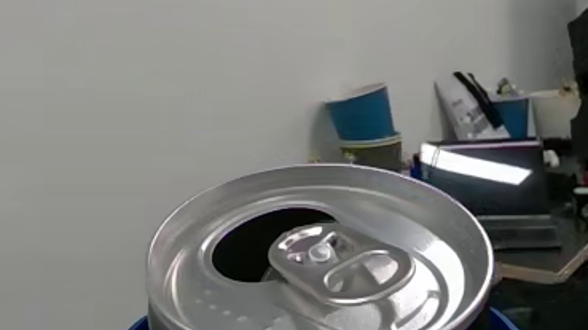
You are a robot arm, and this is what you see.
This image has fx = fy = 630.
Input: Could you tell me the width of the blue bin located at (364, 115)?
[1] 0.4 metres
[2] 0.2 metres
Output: [2]
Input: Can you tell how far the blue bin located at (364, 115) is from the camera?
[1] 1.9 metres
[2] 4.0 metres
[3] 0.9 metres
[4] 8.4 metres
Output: [1]
